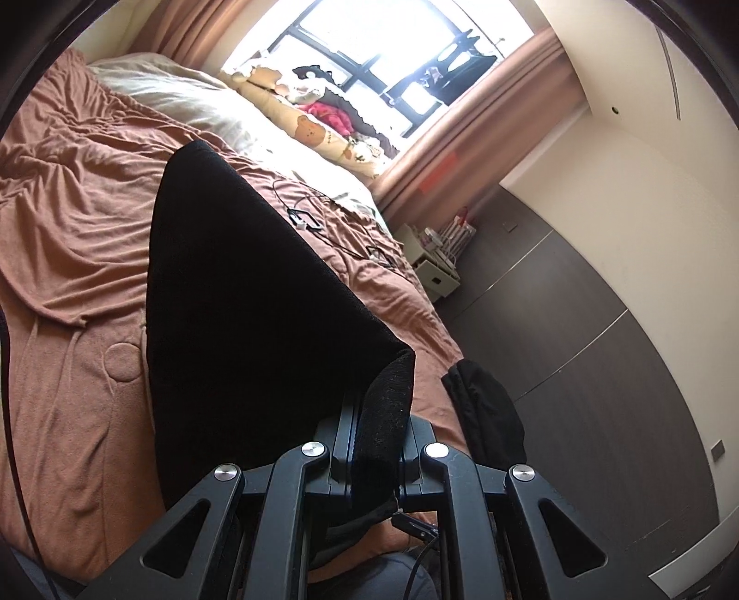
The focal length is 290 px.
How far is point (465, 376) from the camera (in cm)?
63.0
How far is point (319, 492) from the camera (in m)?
0.067
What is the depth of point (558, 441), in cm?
111.3
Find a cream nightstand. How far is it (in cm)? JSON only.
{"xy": [439, 280], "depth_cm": 169.9}
